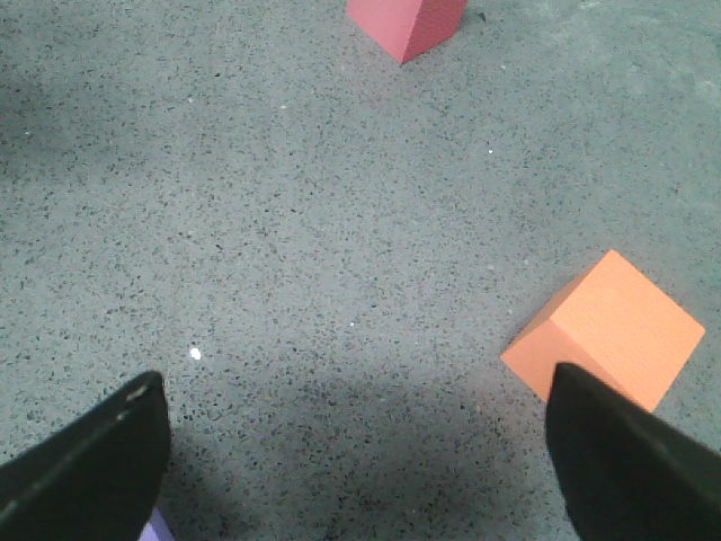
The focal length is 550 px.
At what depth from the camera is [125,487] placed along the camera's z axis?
0.10 metres

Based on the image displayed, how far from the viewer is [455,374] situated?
1.006ft

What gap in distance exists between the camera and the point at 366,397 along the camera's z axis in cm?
29.1

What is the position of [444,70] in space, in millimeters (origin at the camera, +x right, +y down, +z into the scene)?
(65, -140, 417)

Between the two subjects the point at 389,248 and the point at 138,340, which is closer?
the point at 138,340

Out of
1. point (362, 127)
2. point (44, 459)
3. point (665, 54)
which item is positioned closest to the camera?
point (44, 459)

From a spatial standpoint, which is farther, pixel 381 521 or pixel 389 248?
pixel 389 248

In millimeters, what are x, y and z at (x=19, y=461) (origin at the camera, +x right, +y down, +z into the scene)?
(-49, 29, 81)

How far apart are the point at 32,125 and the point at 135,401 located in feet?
0.96

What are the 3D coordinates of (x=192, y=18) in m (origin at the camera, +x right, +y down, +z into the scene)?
(-0.116, -0.168, 0.392)

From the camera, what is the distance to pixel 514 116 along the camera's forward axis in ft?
1.34

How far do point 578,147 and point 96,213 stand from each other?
32.6cm

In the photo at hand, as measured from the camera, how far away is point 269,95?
0.37 meters

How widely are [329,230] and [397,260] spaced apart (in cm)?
4.5

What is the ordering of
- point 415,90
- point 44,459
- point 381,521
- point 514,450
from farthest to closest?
point 415,90 > point 514,450 > point 381,521 > point 44,459

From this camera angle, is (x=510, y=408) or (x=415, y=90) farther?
(x=415, y=90)

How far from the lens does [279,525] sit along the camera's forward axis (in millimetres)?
256

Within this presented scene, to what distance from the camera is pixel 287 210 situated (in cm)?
33.4

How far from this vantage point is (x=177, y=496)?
10.00 inches

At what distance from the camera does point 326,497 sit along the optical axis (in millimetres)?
265

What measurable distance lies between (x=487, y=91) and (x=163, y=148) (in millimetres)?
235

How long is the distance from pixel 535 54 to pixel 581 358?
0.28 m

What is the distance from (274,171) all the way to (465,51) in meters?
0.19
